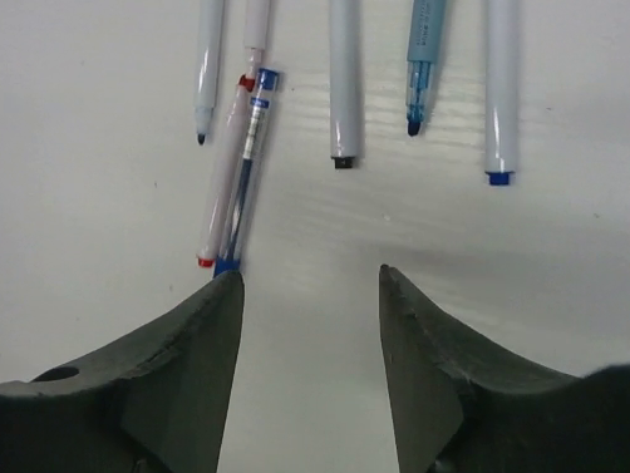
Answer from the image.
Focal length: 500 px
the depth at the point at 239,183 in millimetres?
214 mm

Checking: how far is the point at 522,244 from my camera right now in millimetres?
170 mm

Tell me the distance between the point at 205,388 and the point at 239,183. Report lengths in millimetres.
128 mm

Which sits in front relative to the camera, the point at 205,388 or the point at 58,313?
the point at 205,388

